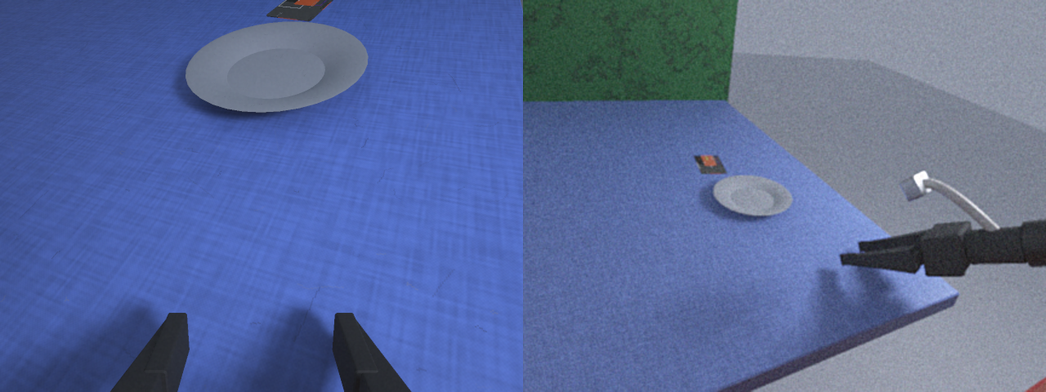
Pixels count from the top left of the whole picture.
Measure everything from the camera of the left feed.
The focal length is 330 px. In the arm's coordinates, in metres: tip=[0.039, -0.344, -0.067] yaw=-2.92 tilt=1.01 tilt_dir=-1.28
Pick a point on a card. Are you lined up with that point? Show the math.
Card: at (299, 9)
Going straight down, the gripper lands at: (264, 342)
Gap right in the image ≈ 0.041 m
Gap up in the image ≈ 0.352 m
Image right, in the arm's axes = (cos(yaw), sin(yaw)) = (cos(-2.92), sin(-2.92)) = (-0.976, -0.220)
Image up, in the arm's axes = (-sin(yaw), cos(yaw)) = (0.220, -0.976)
Move = gap right × image right + gap up × image up = 0.041 × (-0.976, -0.220) + 0.352 × (0.220, -0.976) = (0.037, -0.353) m
Goal = tip + move = (0.039, -0.344) + (0.037, -0.353) = (0.076, -0.697) m
Length of the move = √(0.037² + (-0.353)²) = 0.355 m
Lined up (within 0.02 m)? 0.355 ≥ 0.02, so no
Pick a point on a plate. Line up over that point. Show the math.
Plate: at (276, 66)
Going straight down, the gripper lands at: (264, 342)
Gap right in the image ≈ 0.012 m
Gap up in the image ≈ 0.223 m
Image right, in the arm's axes = (cos(yaw), sin(yaw)) = (cos(-2.92), sin(-2.92)) = (-0.976, -0.220)
Image up, in the arm's axes = (-sin(yaw), cos(yaw)) = (0.220, -0.976)
Move = gap right × image right + gap up × image up = 0.012 × (-0.976, -0.220) + 0.223 × (0.220, -0.976) = (0.037, -0.220) m
Goal = tip + move = (0.039, -0.344) + (0.037, -0.220) = (0.076, -0.564) m
Length of the move = √(0.037² + (-0.220)²) = 0.223 m
Lined up already (within 0.02 m)? 0.223 ≥ 0.02, so no
